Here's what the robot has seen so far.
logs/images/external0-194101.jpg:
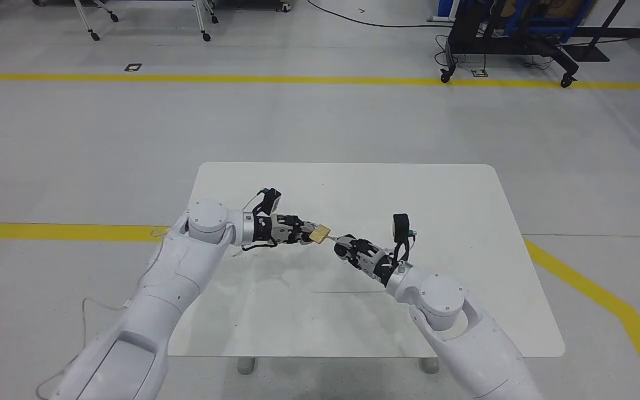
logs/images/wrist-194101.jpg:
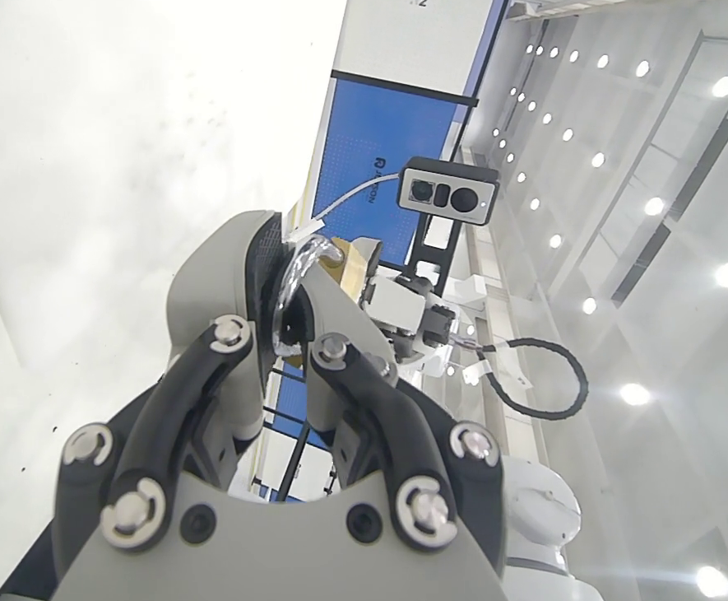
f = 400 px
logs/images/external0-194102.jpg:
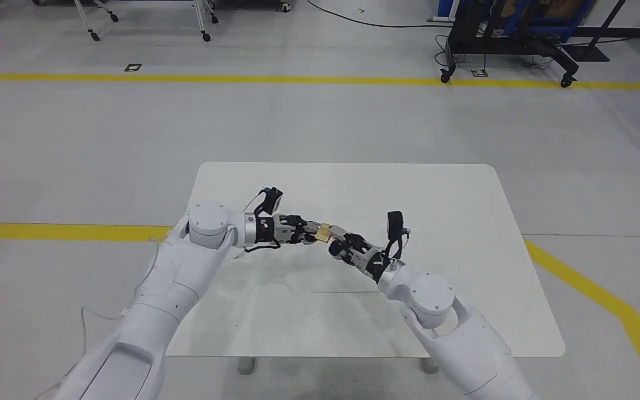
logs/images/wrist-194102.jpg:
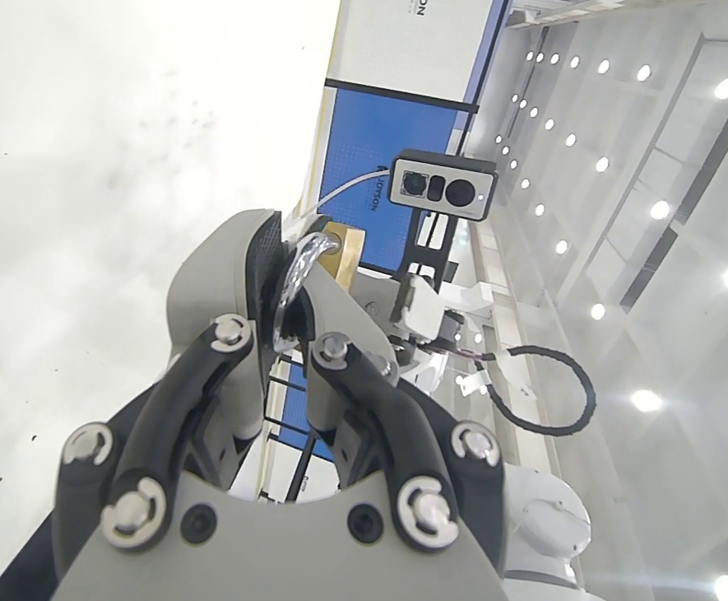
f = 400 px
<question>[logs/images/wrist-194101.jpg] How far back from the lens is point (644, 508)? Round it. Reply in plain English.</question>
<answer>Somewhere near 4.6 m.</answer>
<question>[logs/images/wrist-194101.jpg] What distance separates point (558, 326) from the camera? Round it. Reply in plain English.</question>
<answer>I'd say 6.1 m.</answer>
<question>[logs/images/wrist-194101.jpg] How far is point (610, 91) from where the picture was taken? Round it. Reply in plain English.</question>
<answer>I'd estimate 5.7 m.</answer>
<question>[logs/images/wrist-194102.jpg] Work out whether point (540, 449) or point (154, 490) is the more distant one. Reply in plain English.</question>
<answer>Point (540, 449) sits farther back.</answer>
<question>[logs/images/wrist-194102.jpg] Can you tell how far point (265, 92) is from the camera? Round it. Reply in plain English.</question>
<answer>Approximately 0.4 m.</answer>
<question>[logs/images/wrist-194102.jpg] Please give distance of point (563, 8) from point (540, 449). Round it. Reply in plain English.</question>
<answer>6.0 m or so.</answer>
